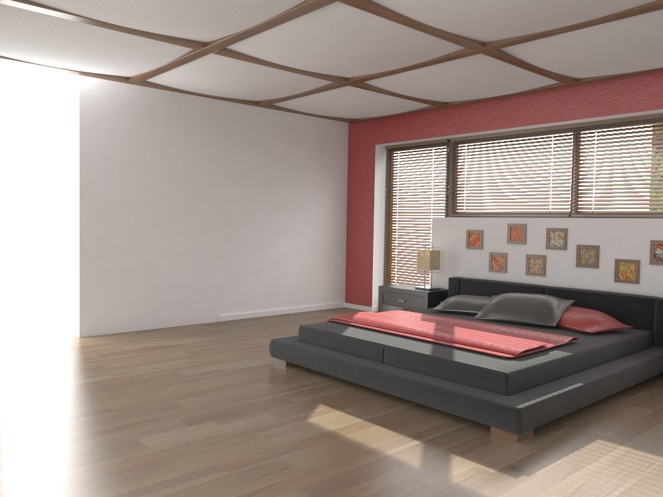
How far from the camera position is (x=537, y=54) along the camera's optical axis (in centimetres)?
415

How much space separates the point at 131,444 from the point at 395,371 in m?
1.61

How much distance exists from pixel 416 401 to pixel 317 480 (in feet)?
3.63

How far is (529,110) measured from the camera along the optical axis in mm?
5612

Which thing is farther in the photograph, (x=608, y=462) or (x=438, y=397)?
(x=438, y=397)

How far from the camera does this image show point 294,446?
112 inches

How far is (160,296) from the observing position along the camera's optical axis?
5.90m

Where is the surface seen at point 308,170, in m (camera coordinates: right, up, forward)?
(-0.29, 0.97, 7.12)

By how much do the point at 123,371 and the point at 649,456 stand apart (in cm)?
339

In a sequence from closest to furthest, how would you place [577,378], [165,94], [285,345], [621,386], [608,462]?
[608,462] → [577,378] → [621,386] → [285,345] → [165,94]

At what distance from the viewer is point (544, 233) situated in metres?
5.40

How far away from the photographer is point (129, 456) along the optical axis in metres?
2.70

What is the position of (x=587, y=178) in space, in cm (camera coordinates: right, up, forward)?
(239, 65, 537)

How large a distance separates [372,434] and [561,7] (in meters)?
2.55

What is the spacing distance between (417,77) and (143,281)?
10.8 ft

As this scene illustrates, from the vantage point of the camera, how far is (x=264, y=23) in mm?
3612

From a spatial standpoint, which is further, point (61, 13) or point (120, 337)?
point (120, 337)

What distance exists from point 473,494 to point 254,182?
4.81m

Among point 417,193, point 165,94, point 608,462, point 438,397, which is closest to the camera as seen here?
point 608,462

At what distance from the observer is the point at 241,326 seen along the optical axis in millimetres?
6097

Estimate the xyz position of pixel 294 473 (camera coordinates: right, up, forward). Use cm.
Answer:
(-17, -100, 255)

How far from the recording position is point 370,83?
204 inches

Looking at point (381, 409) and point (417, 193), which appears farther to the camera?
point (417, 193)
